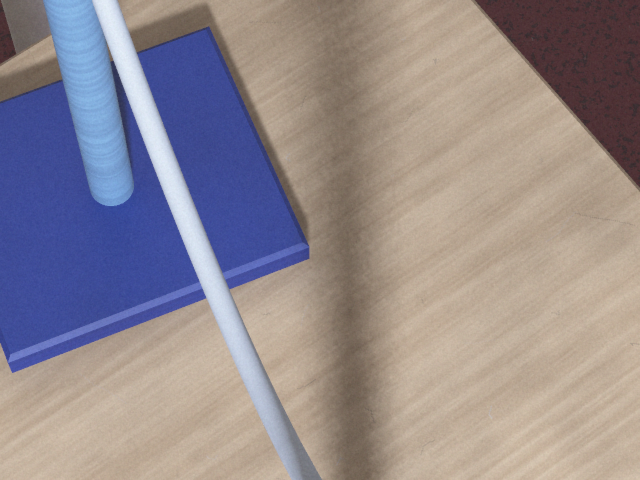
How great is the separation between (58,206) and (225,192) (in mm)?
62

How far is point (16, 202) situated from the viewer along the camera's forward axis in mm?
711

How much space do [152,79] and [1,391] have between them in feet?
0.435

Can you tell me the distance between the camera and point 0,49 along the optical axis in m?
1.519

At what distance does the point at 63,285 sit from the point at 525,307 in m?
0.171

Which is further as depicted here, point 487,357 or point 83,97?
point 487,357

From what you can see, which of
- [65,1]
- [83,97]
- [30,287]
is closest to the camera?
[65,1]

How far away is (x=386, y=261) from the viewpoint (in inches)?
28.29

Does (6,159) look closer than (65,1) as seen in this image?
No

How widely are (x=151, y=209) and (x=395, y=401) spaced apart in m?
0.115

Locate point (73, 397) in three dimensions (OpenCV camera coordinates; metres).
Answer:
(-0.090, 0.057, 0.697)

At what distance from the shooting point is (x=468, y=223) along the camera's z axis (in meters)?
0.725

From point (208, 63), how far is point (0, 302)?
12.3 centimetres

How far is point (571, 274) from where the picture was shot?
0.717 metres

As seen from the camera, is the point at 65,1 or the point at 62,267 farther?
the point at 62,267

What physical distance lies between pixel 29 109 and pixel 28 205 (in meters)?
0.040

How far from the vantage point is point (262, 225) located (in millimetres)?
708

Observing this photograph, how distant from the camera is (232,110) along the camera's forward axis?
727 millimetres

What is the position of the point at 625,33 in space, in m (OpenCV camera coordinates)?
(0.244, -0.165, 1.528)

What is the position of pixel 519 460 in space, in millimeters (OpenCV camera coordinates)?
(72, 79, 688)

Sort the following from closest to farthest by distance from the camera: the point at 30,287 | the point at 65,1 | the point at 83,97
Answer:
the point at 65,1
the point at 83,97
the point at 30,287

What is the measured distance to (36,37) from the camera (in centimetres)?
130.8

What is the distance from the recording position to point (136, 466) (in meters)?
0.686
